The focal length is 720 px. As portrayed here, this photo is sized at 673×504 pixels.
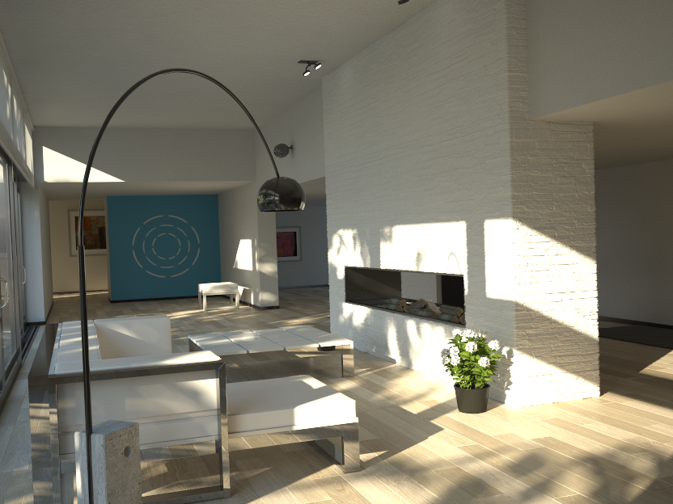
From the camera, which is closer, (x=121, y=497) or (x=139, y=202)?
(x=121, y=497)

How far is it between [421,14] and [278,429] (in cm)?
388

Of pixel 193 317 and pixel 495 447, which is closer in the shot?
pixel 495 447

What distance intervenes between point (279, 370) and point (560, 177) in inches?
120

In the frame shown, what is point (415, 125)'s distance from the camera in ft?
20.2

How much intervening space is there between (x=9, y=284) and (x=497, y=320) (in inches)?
183

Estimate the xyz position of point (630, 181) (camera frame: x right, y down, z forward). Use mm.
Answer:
(3575, -861, 8784)

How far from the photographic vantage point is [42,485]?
314 cm

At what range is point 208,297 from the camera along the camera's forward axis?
50.0 feet

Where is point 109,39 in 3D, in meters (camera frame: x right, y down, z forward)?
(-2.04, -1.91, 6.45)

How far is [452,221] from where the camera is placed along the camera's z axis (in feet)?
18.4

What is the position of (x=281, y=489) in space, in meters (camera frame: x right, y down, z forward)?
(-0.27, 1.14, 3.43)

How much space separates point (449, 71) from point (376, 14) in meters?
0.91

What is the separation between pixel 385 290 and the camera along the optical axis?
8.06 m

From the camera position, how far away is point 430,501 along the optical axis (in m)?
3.23

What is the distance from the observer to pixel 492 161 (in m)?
5.05

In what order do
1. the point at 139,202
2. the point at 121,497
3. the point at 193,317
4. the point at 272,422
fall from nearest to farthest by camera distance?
the point at 121,497 → the point at 272,422 → the point at 193,317 → the point at 139,202

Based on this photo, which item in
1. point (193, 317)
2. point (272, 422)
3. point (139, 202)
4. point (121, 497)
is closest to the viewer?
point (121, 497)

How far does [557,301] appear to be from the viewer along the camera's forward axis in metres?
5.00

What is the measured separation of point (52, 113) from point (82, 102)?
91 centimetres

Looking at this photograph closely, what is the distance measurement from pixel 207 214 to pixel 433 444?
1183 cm

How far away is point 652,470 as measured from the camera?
3.55m

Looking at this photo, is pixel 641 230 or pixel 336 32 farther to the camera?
pixel 641 230
